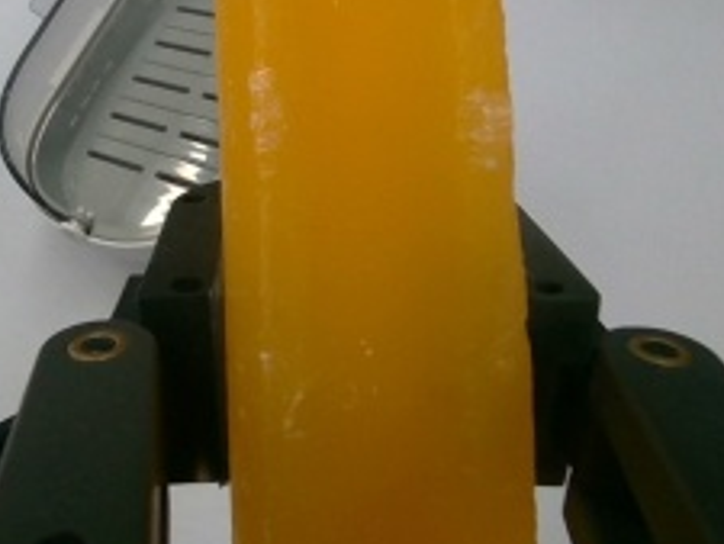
<question>the depth at the translucent orange rectangular soap bar located at (368, 259)?</question>
<answer>7.7 cm</answer>
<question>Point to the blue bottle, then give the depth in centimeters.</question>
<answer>This image doesn't seem to have a blue bottle in it.</answer>
<question>How much further from the camera does the spot at pixel (107, 146) appear to be than the spot at pixel (316, 429)?</question>
<answer>14.8 cm</answer>
